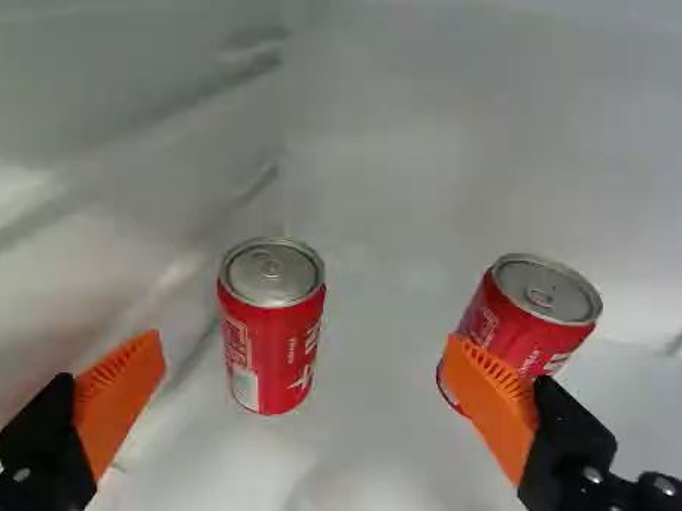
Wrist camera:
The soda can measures 5 centimetres across.
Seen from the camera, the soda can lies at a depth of 18 centimetres.
